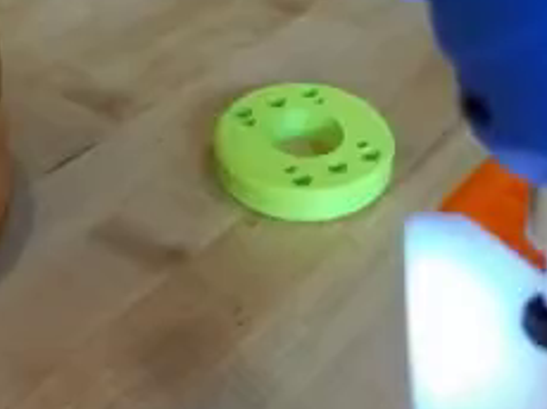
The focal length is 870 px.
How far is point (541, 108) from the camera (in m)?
0.132
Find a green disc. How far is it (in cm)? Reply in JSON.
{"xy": [300, 134], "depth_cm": 43.6}
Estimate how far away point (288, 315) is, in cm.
35.7
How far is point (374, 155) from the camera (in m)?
0.414
